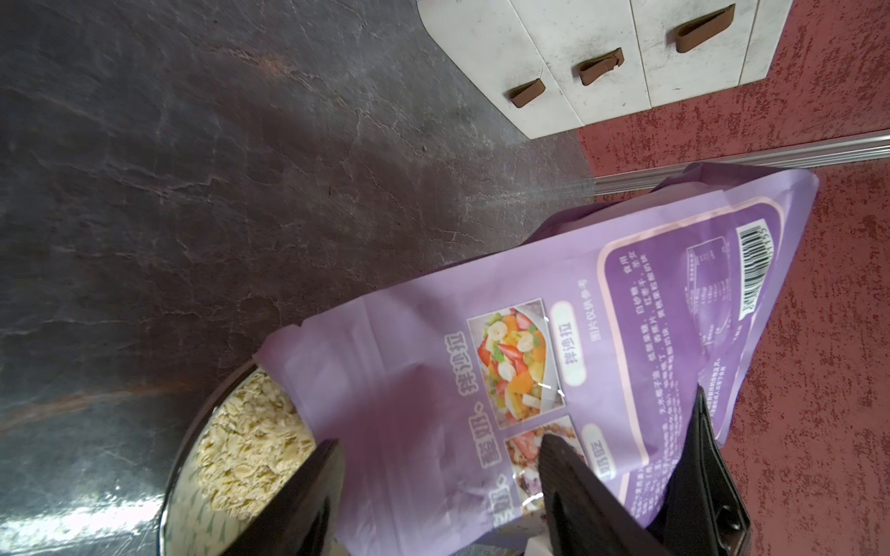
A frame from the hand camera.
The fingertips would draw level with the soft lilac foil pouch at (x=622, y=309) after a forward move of 1.7 in.
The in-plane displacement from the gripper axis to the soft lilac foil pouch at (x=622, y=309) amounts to 2.8 in right and 0.8 in up.
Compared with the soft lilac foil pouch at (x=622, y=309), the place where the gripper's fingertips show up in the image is lower.
